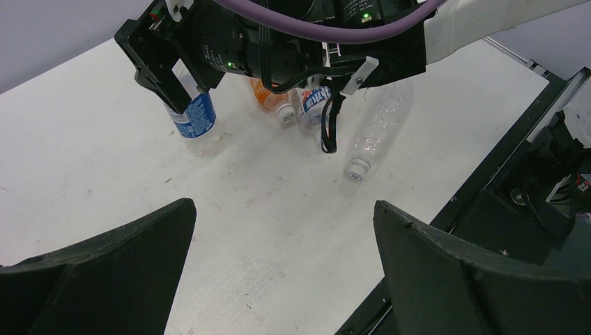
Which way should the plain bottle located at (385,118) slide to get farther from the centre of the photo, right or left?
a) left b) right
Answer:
b) right
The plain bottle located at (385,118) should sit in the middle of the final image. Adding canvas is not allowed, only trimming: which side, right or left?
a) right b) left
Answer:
b) left
